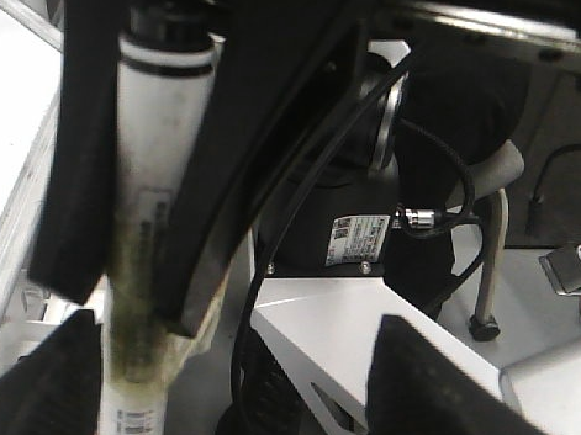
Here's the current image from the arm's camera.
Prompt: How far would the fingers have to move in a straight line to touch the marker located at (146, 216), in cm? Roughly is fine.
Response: 3

